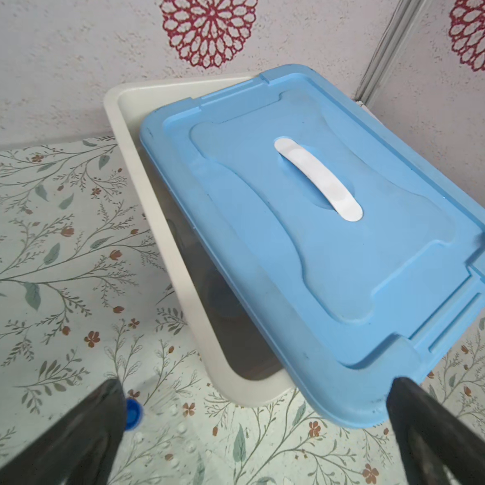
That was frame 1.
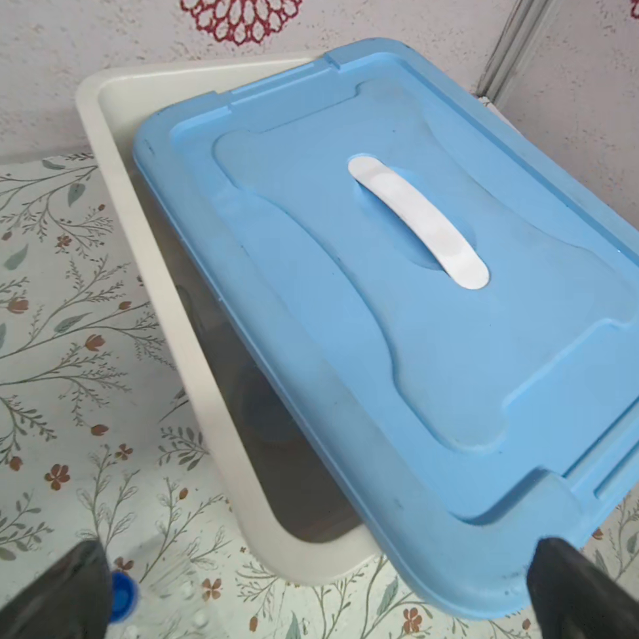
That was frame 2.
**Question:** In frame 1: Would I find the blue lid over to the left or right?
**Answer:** right

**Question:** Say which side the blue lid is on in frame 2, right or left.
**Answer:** right

